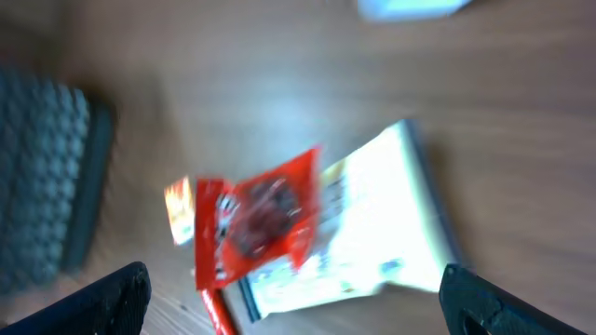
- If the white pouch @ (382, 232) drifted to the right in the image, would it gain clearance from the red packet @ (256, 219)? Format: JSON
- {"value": "yes"}
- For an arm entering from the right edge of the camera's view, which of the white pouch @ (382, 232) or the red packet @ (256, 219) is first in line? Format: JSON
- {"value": "the white pouch"}
